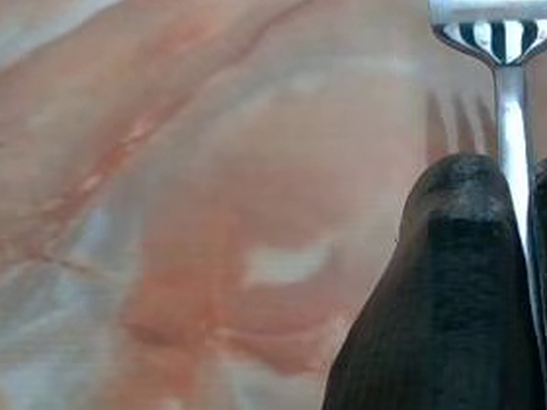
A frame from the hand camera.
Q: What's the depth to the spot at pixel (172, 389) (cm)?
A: 13
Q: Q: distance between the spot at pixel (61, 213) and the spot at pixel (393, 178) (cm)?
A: 6
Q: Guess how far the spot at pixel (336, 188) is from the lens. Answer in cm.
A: 15
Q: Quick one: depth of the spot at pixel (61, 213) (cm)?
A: 16
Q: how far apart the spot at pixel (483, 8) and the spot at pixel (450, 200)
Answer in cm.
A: 6
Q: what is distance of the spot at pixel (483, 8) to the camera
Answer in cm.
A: 13
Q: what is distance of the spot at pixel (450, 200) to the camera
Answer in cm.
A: 8
